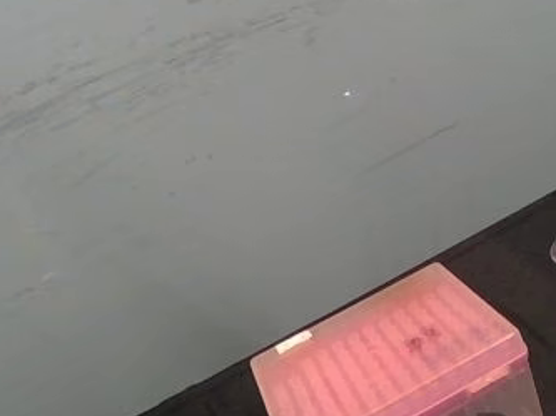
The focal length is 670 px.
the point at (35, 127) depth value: 23.6 inches.
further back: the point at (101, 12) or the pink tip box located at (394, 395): The point at (101, 12).
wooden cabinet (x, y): Not in the image.
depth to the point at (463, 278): 16.5 inches.
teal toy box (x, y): Not in frame.
